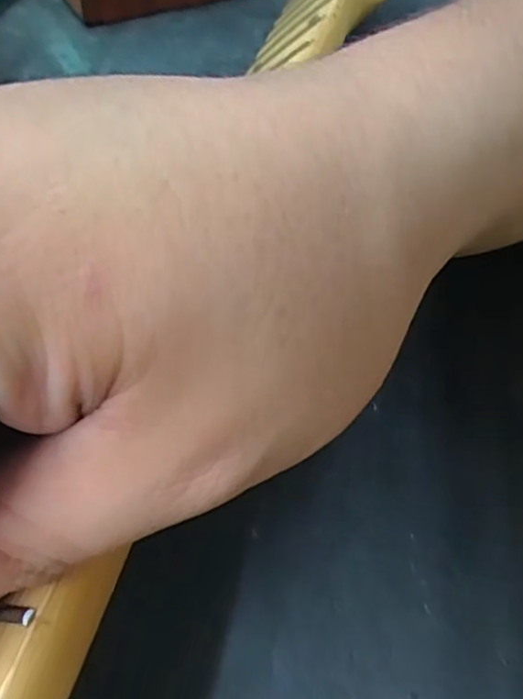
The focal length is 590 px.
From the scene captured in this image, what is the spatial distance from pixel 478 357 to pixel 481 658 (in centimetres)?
10.3

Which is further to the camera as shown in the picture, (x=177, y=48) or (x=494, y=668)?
(x=177, y=48)

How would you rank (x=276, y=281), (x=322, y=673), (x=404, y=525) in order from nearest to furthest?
(x=276, y=281) → (x=322, y=673) → (x=404, y=525)

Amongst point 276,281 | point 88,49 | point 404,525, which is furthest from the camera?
point 88,49

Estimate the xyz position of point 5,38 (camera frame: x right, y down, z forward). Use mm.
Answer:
(-138, -166, 319)

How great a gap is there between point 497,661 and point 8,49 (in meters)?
0.350

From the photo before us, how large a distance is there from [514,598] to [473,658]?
2.2cm

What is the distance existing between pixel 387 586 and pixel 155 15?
1.059ft

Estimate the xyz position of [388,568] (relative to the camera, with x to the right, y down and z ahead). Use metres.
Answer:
(0.039, 0.066, 0.178)

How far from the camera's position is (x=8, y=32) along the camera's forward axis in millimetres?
323

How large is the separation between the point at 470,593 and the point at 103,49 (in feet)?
1.019

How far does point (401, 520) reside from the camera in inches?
7.32

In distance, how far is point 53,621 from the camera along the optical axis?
0.104 m

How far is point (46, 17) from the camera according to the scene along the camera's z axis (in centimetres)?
33.5

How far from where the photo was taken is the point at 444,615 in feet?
0.557

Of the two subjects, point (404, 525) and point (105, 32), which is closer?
point (404, 525)

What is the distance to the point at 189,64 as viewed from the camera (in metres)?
0.317

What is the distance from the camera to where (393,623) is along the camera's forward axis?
0.168 meters

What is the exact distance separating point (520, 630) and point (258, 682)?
0.077m

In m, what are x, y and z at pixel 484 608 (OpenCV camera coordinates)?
(0.065, 0.076, 0.172)

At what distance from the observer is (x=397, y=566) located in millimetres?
178

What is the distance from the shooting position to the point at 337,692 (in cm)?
15.8

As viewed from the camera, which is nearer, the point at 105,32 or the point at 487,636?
the point at 487,636
